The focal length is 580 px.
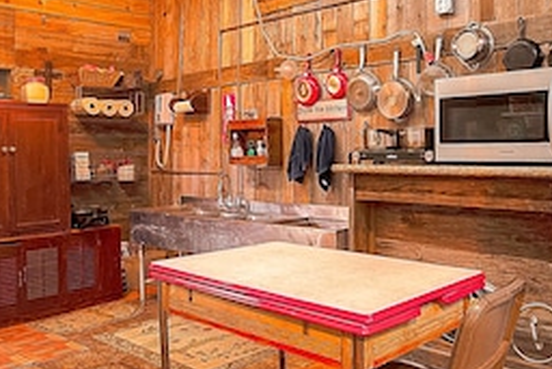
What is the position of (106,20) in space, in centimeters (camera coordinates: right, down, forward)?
(-168, -168, 588)

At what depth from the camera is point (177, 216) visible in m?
4.83

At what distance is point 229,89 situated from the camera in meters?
5.28

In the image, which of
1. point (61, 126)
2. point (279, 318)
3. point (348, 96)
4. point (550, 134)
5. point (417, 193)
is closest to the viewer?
point (279, 318)

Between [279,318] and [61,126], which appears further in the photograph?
[61,126]

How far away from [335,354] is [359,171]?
185 cm

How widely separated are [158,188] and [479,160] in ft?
12.7

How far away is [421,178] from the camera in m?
3.18

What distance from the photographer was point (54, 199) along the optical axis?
5116mm

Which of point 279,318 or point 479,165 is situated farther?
point 479,165

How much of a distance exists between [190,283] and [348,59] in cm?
250

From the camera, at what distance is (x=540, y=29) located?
3.06 metres

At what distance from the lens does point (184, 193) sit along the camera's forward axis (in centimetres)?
583

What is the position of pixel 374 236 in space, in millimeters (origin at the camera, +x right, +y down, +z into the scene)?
(641, 307, 3718)

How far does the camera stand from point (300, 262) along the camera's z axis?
7.89 ft

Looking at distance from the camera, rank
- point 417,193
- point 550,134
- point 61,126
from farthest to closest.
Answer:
1. point 61,126
2. point 417,193
3. point 550,134

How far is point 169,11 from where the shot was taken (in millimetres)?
5917

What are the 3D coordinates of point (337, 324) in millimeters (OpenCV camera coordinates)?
(184, 380, 1696)

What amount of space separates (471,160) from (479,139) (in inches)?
5.0

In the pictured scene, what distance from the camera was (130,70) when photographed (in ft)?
20.0

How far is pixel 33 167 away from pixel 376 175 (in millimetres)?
2980

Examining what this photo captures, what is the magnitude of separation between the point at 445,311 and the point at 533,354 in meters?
1.27
